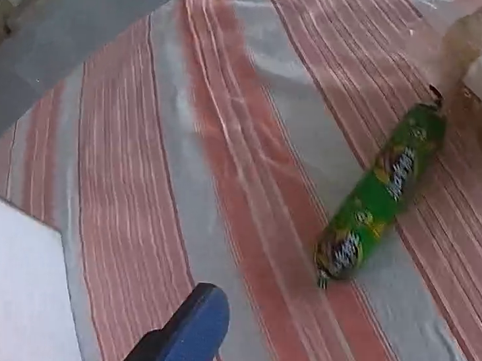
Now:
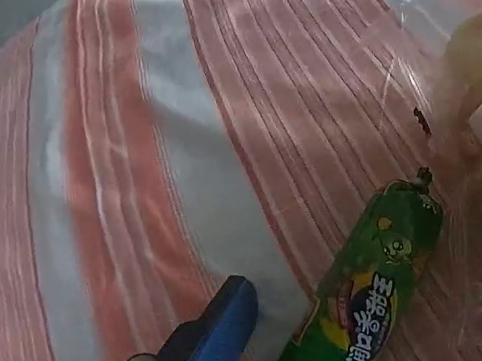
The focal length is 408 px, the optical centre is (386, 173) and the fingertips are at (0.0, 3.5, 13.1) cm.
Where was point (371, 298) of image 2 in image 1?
[403, 158]
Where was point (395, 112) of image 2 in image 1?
[418, 70]
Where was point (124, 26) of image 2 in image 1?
[229, 21]
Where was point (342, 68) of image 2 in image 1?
[386, 46]
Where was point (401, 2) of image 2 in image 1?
[424, 4]
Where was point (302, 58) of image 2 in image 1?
[360, 41]
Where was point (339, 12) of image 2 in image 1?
[383, 11]
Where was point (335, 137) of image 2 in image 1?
[383, 85]
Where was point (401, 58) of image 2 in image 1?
[422, 41]
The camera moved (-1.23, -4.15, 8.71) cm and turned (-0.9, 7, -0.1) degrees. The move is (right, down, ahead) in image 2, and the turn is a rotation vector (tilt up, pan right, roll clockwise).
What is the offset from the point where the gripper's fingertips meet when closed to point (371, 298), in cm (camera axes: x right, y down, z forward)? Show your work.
Same point in image 1: (403, 158)
Lens distortion: small
Without the rotation = (403, 158) rotated by (0.9, -7, 0.1) degrees = (353, 152)
Parallax in y = 152 − 298 = -146 px
Pixels from centre = 152 − 173 = -21 px
Depth = (focal length × move down − pixels from centre × move ahead) ÷ parallax = (408 × (-4.15) − (-21) × 8.71) ÷ (-146) = (-1693.2 − (-182.91)) ÷ (-146) = -1510.29 ÷ (-146) = 10.3 cm
Right of the camera = (x − centre x) × depth ÷ focal length = (371 − 386) × 10.3 ÷ 408 = -0.4 cm
Down from the camera = (y − centre y) × depth ÷ focal length = (298 − 173) × 10.3 ÷ 408 = 3.2 cm
Offset = (right, down, depth) − fingertips = (-0.4, 3.2, 10.3) − (0.0, 3.5, 13.1) = (-0.4, -0.3, -2.8) cm
Would the fingertips close on that exact spot? maybe
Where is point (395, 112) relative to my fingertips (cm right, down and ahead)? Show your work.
Same point in image 1: (418, 70)
Lens distortion: small
Without the rotation = (418, 70) rotated by (0.9, -7, 0.1) degrees = (368, 63)
Parallax in y = 63 − 112 = -49 px
Pixels from centre = 63 − 173 = -110 px
Depth = (focal length × move down − pixels from centre × move ahead) ÷ parallax = (408 × (-4.15) − (-110) × 8.71) ÷ (-49) = (-1693.2 − (-958.1)) ÷ (-49) = -735.1 ÷ (-49) = 15.0 cm
Right of the camera = (x − centre x) × depth ÷ focal length = (395 − 386) × 15.0 ÷ 408 = 0.3 cm
Down from the camera = (y − centre y) × depth ÷ focal length = (112 − 173) × 15.0 ÷ 408 = -2.2 cm
Offset = (right, down, depth) − fingertips = (0.3, -2.2, 15.0) − (0.0, 3.5, 13.1) = (0.3, -5.7, 1.9) cm
Would the fingertips close on that exact spot? no
